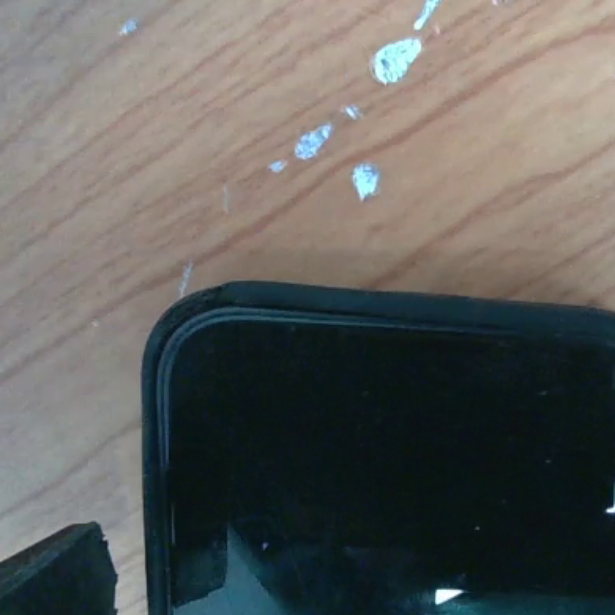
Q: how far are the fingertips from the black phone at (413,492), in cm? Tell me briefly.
Right now, the black phone at (413,492) is 1.5 cm from the gripper tips.
